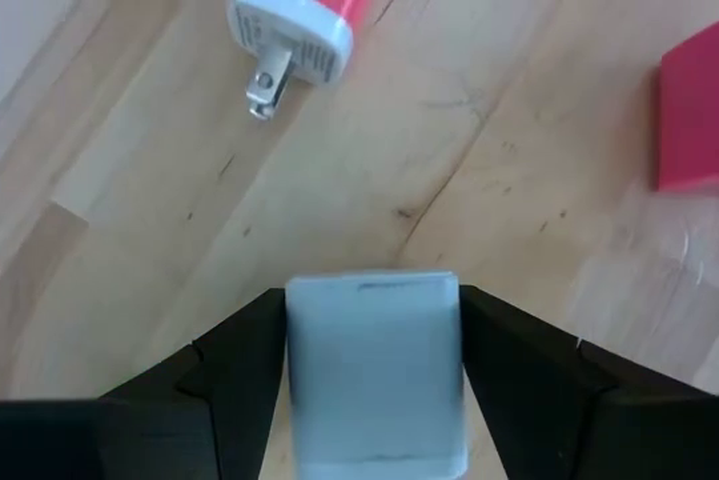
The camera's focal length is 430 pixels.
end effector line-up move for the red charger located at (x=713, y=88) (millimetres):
right by 79 and up by 54
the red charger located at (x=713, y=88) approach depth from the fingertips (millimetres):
13
